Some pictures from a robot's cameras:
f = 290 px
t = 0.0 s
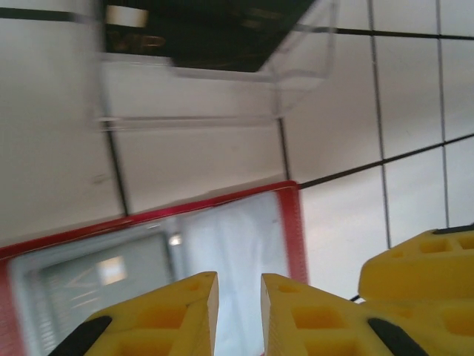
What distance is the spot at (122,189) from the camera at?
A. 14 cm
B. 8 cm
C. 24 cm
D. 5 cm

A. 14 cm

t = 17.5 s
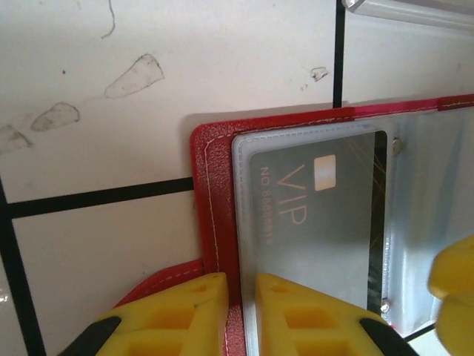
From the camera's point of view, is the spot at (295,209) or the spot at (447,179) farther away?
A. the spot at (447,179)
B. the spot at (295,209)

A. the spot at (447,179)

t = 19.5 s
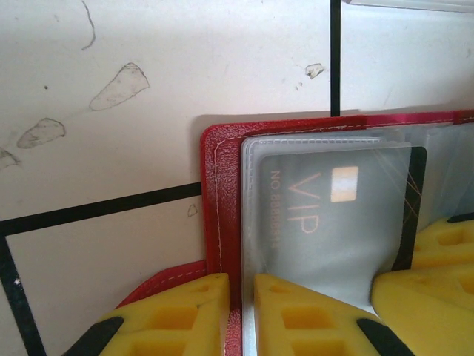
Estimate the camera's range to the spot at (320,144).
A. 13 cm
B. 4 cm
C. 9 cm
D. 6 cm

C. 9 cm

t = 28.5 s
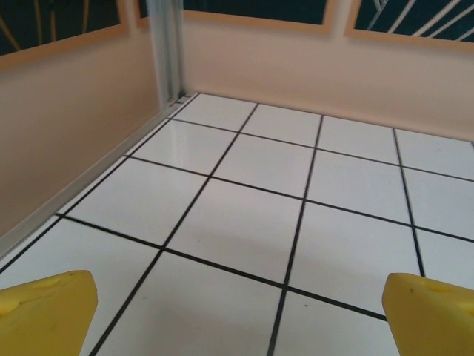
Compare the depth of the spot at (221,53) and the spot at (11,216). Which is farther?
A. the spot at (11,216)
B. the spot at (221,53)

B. the spot at (221,53)

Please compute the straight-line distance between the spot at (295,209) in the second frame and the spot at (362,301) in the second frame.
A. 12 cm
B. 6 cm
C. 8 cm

B. 6 cm

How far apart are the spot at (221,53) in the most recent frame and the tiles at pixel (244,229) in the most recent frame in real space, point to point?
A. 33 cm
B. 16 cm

A. 33 cm

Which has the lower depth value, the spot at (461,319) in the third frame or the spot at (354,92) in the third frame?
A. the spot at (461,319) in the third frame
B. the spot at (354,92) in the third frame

A. the spot at (461,319) in the third frame

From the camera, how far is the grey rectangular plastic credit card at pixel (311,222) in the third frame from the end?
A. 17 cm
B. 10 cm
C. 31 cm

B. 10 cm

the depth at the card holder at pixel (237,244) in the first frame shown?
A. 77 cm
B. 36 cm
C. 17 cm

C. 17 cm

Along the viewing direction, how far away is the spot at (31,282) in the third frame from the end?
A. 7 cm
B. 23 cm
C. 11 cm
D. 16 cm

A. 7 cm

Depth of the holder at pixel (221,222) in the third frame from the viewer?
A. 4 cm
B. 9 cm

B. 9 cm

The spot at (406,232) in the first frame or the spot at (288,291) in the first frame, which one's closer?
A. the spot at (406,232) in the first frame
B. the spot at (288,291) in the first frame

B. the spot at (288,291) in the first frame

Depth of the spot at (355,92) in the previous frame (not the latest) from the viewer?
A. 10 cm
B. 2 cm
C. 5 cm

A. 10 cm

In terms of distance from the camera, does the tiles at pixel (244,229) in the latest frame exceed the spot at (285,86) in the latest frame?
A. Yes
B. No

B. No

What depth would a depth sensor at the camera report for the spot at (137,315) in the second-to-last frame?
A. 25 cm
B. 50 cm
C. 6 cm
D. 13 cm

C. 6 cm

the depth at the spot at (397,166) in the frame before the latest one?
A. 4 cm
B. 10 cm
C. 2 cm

B. 10 cm

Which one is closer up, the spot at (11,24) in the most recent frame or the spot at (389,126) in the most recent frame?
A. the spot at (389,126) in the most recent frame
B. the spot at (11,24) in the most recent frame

B. the spot at (11,24) in the most recent frame

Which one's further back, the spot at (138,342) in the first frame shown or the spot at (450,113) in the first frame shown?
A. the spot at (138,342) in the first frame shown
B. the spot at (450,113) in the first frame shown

B. the spot at (450,113) in the first frame shown

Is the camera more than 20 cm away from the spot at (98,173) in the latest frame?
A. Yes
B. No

A. Yes

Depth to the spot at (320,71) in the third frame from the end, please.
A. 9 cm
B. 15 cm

A. 9 cm

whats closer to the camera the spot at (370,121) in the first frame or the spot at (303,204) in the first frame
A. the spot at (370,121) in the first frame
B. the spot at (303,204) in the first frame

B. the spot at (303,204) in the first frame

